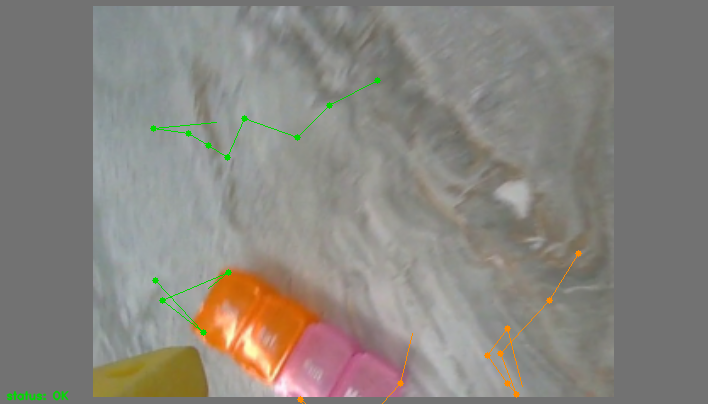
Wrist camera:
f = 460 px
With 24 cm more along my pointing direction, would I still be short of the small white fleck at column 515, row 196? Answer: No.
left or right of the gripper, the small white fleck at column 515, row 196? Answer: Right.
